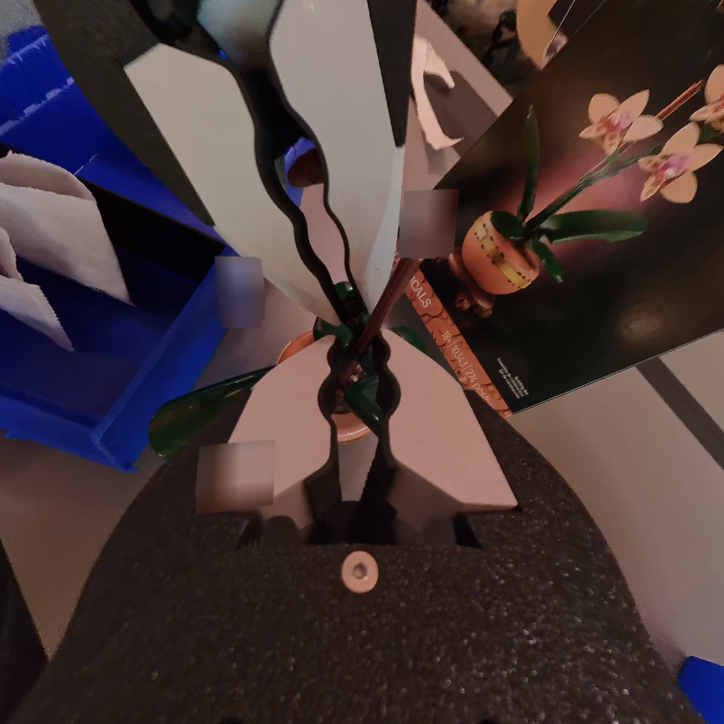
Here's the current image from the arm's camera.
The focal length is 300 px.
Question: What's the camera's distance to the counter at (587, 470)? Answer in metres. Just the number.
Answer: 0.305

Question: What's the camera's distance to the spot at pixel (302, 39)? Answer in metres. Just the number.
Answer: 0.076

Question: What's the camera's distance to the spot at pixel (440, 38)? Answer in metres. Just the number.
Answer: 0.516

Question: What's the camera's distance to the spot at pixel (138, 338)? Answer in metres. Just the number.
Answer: 0.243

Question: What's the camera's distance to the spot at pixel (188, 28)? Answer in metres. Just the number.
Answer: 0.082

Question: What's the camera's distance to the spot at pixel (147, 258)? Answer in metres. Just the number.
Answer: 0.259

